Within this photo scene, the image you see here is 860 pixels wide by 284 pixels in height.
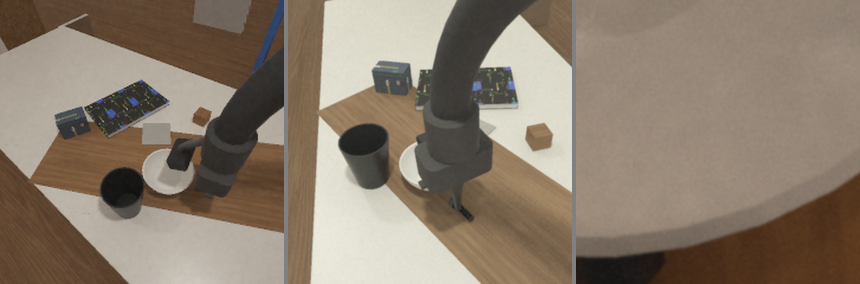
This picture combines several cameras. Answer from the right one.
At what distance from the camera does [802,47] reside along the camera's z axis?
0.082m

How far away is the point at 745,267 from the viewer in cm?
11.5

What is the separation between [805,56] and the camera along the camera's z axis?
0.081m

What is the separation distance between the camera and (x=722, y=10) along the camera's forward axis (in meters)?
0.091

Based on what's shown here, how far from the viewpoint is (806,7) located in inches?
3.33
